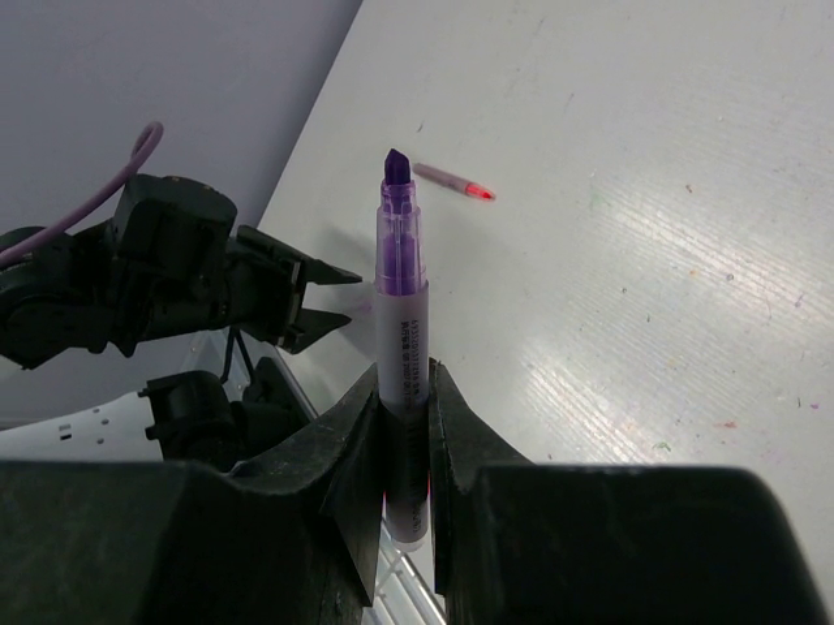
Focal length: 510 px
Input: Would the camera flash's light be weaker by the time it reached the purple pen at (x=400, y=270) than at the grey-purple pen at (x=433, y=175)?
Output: No
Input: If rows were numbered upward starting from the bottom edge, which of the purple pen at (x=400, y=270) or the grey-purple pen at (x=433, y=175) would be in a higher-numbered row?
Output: The grey-purple pen
